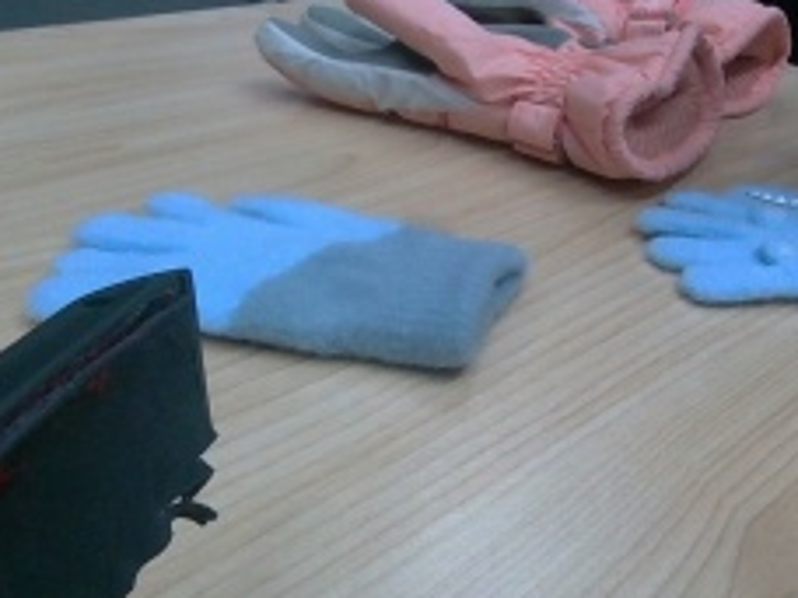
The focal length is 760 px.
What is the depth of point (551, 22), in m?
0.391
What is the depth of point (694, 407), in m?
0.201
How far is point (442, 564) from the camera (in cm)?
15.3
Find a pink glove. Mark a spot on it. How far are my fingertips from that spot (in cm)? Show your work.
Where the fingertips would meet: pixel (568, 327), depth ≈ 11.4 cm
Pink glove: pixel (610, 110), depth ≈ 27.8 cm
Ahead = object depth − fingertip depth = 27.8 − 11.4 = 16.4 cm
Right of the fingertips ≈ 2.9 cm
Down from the fingertips ≈ -6.9 cm
Straight-line distance = √(ahead² + right² + down²) = √(16.4² + 2.9² + (-6.9)²) = 18.0 cm
